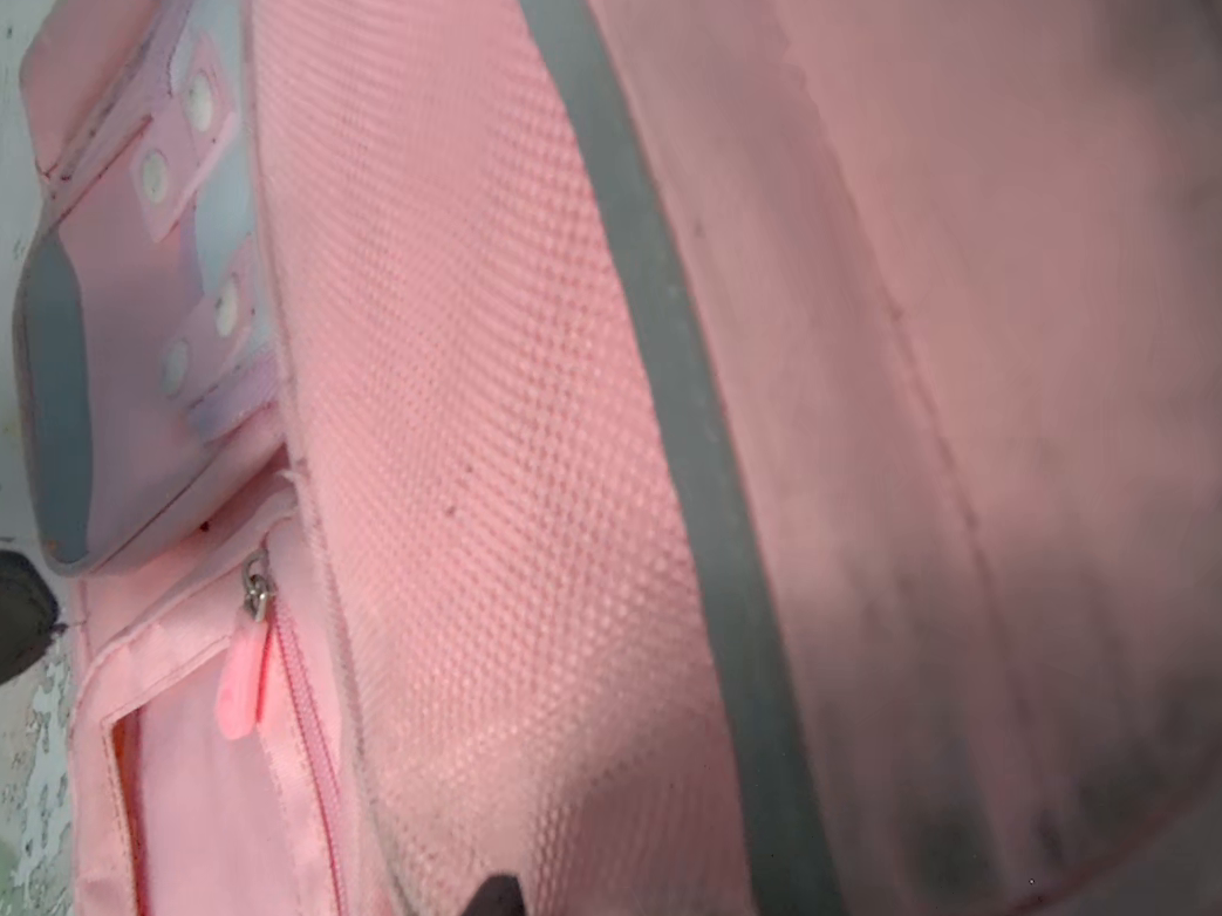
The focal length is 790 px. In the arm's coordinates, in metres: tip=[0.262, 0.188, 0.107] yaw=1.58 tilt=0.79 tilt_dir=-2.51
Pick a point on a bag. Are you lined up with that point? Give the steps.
Bag: at (961, 254)
Going straight down, the gripper lands at: (678, 913)
Error right in the image ≈ 0.041 m
Error up in the image ≈ 0.061 m
Image right, in the arm's axes = (cos(yaw), sin(yaw)) = (cos(1.58), sin(1.58)) = (-0.009, 1.000)
Image up, in the arm's axes = (-sin(yaw), cos(yaw)) = (-1.000, -0.009)
Move = error right · image right + error up · image up = 0.041 · (-0.009, 1.000) + 0.061 · (-1.000, -0.009) = (-0.061, 0.040) m
Goal = tip + move = (0.262, 0.188) + (-0.061, 0.040) = (0.201, 0.228) m
Length of the move = √((-0.061)² + 0.040²) = 0.073 m
Lined up (within 0.02 m)? 0.073 ≥ 0.02, so no
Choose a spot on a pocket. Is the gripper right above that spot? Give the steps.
Pocket: at (203, 766)
Going straight down, the gripper lands at: (678, 913)
Error right in the image ≈ -0.174 m
Error up in the image ≈ -0.008 m (measured in the arm's xy plane; from this camera angle, the point appears above the landing spot)
Image right, in the arm's axes = (cos(yaw), sin(yaw)) = (cos(1.58), sin(1.58)) = (-0.009, 1.000)
Image up, in the arm's axes = (-sin(yaw), cos(yaw)) = (-1.000, -0.009)
Move = error right · image right + error up · image up = -0.174 · (-0.009, 1.000) + (-0.008) · (-1.000, -0.009) = (0.010, -0.174) m
Goal = tip + move = (0.262, 0.188) + (0.010, -0.174) = (0.272, 0.014) m
Length of the move = √(0.010² + (-0.174)²) = 0.174 m
Lined up (within 0.02 m)? 0.174 ≥ 0.02, so no
